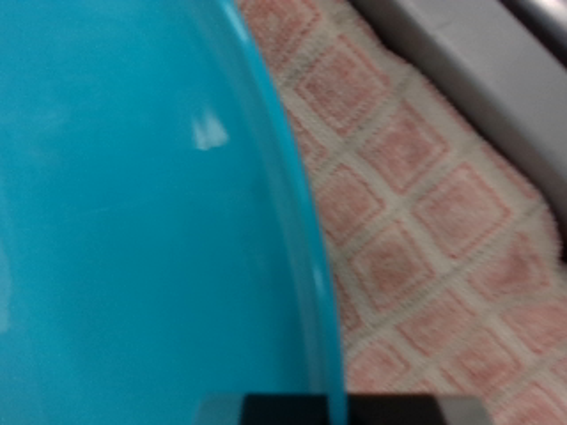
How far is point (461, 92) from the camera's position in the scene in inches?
5.04

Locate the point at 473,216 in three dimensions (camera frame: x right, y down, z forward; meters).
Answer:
(0.045, 0.001, 0.136)

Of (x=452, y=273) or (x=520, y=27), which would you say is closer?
(x=520, y=27)

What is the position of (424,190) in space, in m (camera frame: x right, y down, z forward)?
(0.034, -0.005, 0.138)

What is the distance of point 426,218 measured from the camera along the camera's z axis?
139 mm

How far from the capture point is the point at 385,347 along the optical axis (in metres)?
0.15

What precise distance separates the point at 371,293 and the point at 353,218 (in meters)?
0.02

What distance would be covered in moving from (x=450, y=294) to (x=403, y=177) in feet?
0.11

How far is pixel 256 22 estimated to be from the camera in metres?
0.14

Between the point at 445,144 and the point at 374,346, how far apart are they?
0.06 m

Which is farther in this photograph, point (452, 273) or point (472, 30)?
point (452, 273)

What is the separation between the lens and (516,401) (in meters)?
0.15

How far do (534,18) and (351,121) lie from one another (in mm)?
46

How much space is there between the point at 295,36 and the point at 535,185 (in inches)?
2.74

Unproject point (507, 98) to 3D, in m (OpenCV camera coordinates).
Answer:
(0.046, -0.024, 0.117)

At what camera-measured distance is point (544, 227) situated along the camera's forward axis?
0.13 m

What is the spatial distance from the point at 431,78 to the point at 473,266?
0.160ft

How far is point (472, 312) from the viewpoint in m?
0.15

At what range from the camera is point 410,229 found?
0.463 feet

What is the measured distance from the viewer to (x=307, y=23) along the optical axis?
0.13 m

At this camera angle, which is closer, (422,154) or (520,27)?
(520,27)
